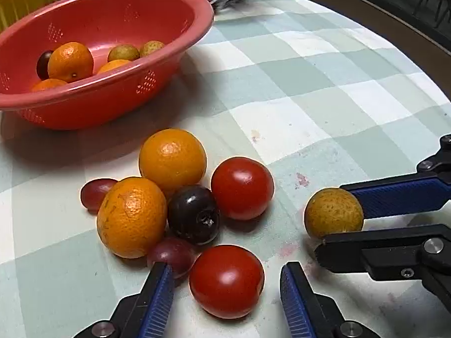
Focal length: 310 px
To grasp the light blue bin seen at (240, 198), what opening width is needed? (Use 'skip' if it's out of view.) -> skip
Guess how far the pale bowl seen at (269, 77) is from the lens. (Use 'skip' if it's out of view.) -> skip
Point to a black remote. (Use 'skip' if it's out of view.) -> skip
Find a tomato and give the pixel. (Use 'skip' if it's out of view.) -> (227, 281)
